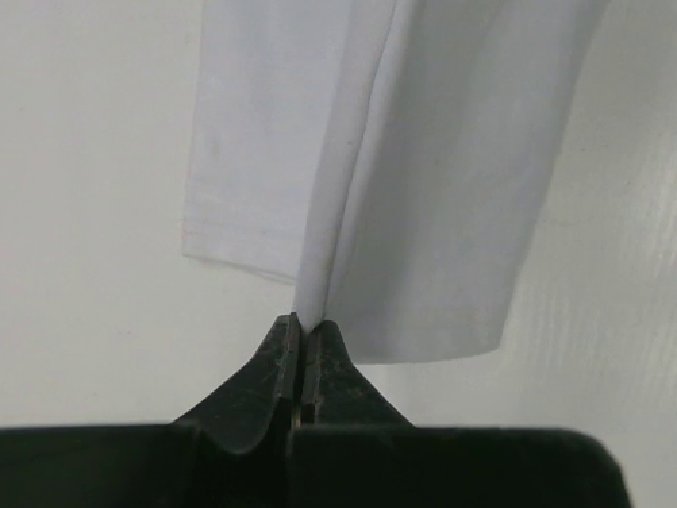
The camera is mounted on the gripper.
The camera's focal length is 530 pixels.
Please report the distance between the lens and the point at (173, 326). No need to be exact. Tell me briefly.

The point at (173, 326) has a depth from the camera of 31 centimeters.

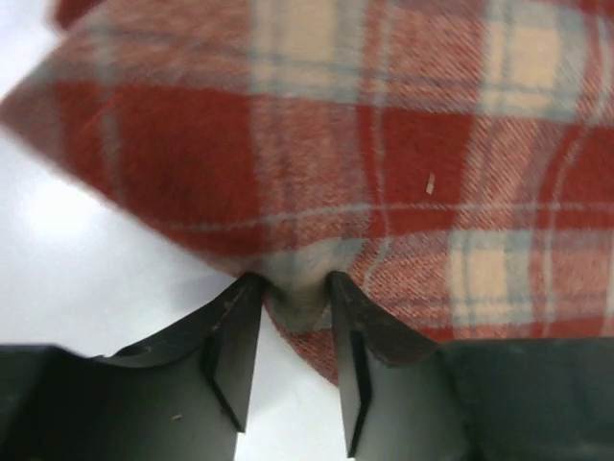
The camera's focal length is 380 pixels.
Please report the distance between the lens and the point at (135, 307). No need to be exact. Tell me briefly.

The point at (135, 307) has a depth from the camera of 14 centimeters.

